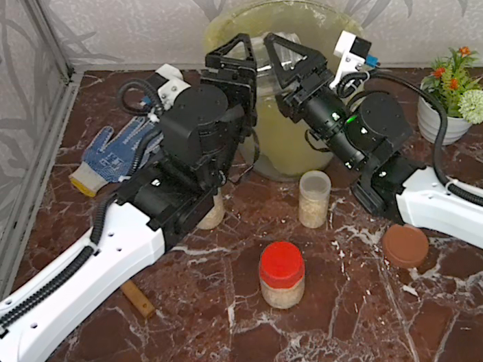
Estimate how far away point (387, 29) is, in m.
1.196
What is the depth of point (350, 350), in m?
0.825
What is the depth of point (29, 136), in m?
1.125
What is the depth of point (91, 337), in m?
0.841
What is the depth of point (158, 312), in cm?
86.5
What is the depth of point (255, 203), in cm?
99.9
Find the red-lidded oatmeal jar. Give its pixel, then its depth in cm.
(281, 267), 78.0 cm
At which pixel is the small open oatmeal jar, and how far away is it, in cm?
(314, 195), 91.6 cm
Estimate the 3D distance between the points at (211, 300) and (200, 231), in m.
0.138
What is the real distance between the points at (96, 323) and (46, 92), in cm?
60.2
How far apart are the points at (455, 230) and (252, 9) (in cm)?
55.8
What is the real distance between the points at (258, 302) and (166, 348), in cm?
16.8
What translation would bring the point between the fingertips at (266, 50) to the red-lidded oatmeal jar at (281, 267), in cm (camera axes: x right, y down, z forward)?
2.1, 32.7, 6.7
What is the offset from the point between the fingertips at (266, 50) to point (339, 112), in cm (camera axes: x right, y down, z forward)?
9.8, 8.7, -4.6
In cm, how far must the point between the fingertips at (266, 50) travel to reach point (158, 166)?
23.4
